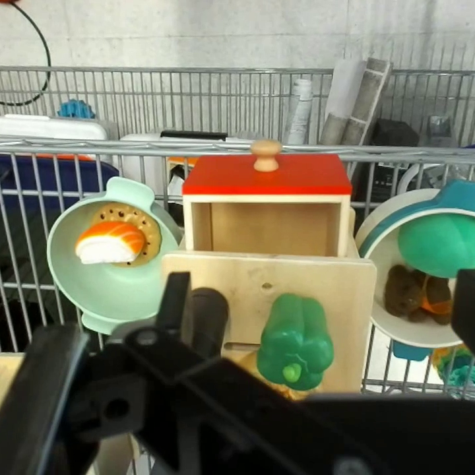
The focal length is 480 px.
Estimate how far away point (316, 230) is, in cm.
42.0
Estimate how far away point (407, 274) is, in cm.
42.9
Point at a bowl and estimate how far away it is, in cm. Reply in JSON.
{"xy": [117, 292], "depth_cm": 45.4}
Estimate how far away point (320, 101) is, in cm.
96.7
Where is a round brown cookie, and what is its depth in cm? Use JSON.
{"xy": [114, 212], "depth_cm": 43.1}
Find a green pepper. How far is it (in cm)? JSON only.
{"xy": [295, 344], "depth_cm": 28.9}
